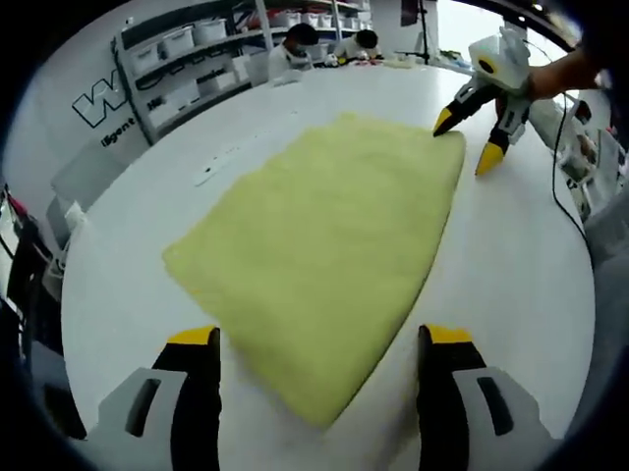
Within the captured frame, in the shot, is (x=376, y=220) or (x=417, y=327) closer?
(x=417, y=327)

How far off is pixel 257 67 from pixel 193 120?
3.817 ft

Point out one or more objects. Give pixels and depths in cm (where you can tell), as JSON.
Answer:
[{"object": "cable", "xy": [557, 197]}, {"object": "pale yellow garment", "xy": [323, 235], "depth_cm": 16.5}, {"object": "round white table", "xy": [511, 285]}]

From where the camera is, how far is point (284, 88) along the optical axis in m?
0.61

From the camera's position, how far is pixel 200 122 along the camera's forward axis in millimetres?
541

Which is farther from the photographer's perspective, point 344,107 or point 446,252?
point 344,107

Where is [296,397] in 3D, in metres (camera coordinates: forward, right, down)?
(0.095, -0.013, 0.097)

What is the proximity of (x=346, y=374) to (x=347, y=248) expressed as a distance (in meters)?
0.09

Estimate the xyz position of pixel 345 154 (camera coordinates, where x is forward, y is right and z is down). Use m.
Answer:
(0.240, 0.033, -0.098)

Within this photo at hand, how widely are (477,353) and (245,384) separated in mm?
136

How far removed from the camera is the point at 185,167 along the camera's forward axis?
31.8cm

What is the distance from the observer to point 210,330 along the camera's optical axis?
9.4 cm

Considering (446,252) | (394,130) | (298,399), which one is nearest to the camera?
(298,399)

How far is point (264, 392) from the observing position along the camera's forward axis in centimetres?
10.1

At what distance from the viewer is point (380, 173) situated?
206 mm

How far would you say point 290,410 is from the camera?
93 millimetres

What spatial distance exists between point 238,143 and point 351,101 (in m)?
0.27

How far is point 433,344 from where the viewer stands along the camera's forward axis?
7.9 cm
